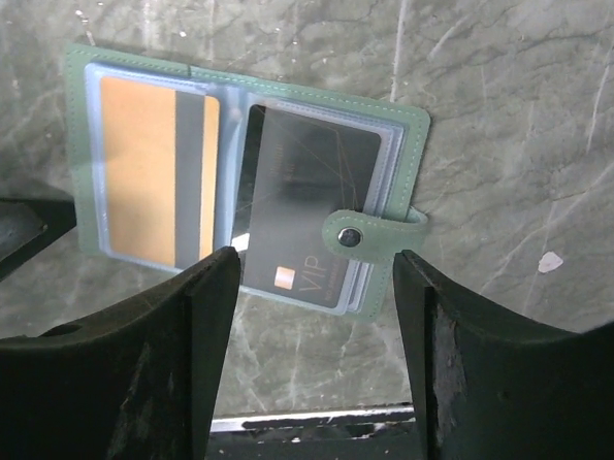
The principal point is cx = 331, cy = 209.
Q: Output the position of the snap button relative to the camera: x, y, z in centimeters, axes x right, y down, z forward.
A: (0.9, 1.3, 18.7)
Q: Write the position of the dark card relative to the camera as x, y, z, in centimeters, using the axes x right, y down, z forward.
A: (-1.1, -1.9, 17.9)
